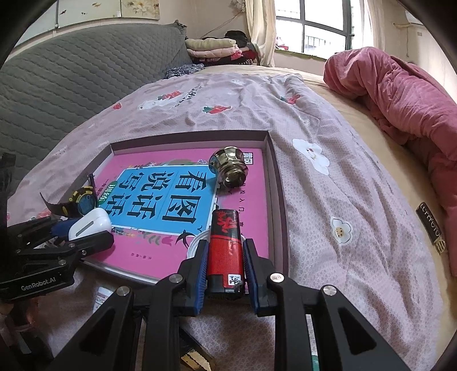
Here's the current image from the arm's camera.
Q1. Is the brass knob at (226,163)'s width under 80 mm? (yes/no)
A1. Yes

Q2. Next: the brass knob at (226,163) or the red lighter at (224,271), which is closer to the camera?
A2. The red lighter

